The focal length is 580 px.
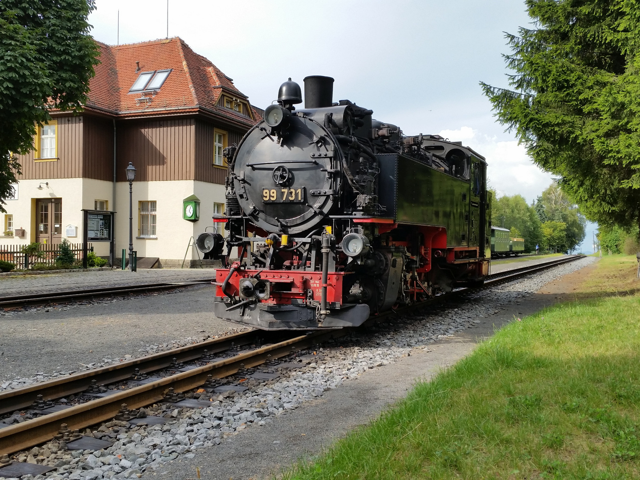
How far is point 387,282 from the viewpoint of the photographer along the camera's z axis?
8231 millimetres

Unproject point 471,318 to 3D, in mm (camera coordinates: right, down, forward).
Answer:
(2754, 1421, 10817)

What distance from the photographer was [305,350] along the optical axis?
295 inches

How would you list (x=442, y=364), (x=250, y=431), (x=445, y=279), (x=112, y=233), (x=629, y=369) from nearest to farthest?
(x=250, y=431), (x=629, y=369), (x=442, y=364), (x=445, y=279), (x=112, y=233)

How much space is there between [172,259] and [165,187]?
3084 millimetres

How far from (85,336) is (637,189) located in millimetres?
13854

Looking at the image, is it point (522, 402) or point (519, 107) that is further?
point (519, 107)

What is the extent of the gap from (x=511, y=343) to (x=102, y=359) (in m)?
4.85

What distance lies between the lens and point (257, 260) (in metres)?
8.32

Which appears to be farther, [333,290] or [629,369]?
[333,290]

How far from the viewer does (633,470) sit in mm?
3350

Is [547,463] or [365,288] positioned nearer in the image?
[547,463]

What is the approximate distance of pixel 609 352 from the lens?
21.4 feet

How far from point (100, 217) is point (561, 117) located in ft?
54.5

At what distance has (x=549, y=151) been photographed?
13.2 metres

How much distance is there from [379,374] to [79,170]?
20638 millimetres

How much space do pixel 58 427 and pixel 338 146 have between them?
5.03 m

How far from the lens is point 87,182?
77.8 ft

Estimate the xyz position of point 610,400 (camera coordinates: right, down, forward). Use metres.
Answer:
(2.25, 1.25, 4.69)

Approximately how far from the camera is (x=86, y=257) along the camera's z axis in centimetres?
2063

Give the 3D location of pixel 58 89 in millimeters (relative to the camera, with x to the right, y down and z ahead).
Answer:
(-7447, -4305, 16271)

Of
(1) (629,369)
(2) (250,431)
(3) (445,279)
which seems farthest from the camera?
(3) (445,279)

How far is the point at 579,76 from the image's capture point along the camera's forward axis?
12.5 meters
